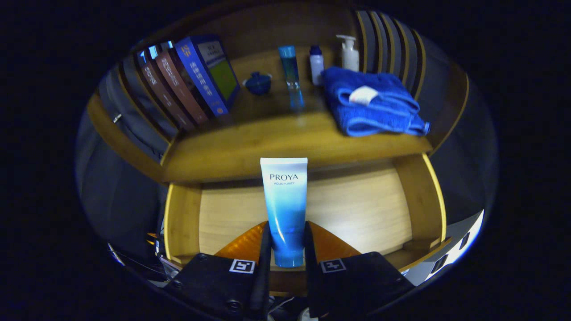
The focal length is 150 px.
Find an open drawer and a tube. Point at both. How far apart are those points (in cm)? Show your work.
Open drawer: at (187, 213), depth ≈ 25.0 cm
Tube: at (285, 203), depth ≈ 12.0 cm
Offset in the image plane ≈ 23.9 cm
Depth offset = 25.0 - 12.0 = 13.0 cm
Distance = √(offset in the image plane² + depth offset²) = √(23.9² + 13.0²) = 27.2 cm
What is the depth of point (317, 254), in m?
0.076
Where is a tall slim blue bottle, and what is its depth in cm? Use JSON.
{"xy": [291, 73], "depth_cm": 28.9}
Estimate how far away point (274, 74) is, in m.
0.354
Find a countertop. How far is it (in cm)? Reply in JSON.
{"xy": [250, 142], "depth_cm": 23.9}
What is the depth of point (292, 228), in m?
0.123
